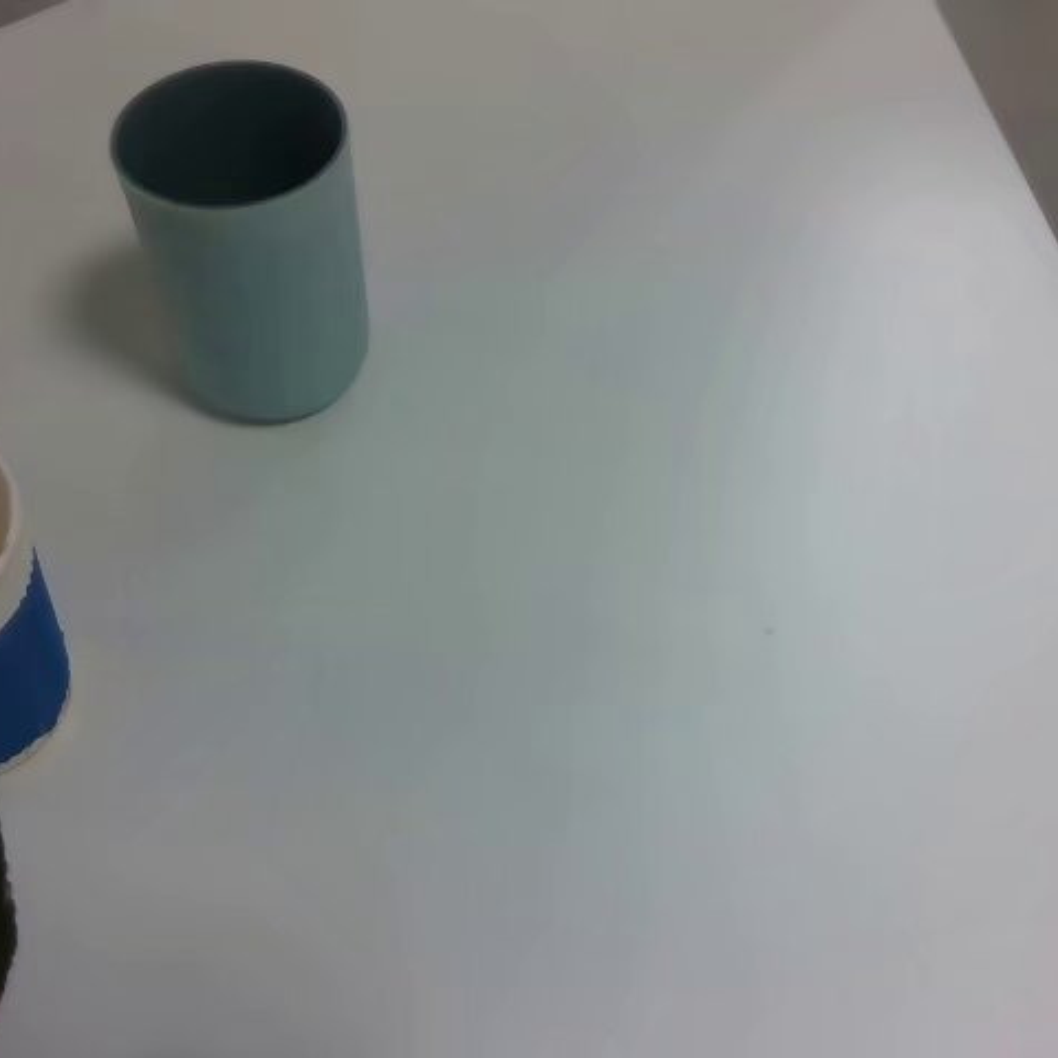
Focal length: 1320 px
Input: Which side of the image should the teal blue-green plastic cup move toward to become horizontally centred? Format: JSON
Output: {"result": "right"}
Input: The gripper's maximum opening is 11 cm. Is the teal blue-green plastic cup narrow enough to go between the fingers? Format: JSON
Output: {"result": true}
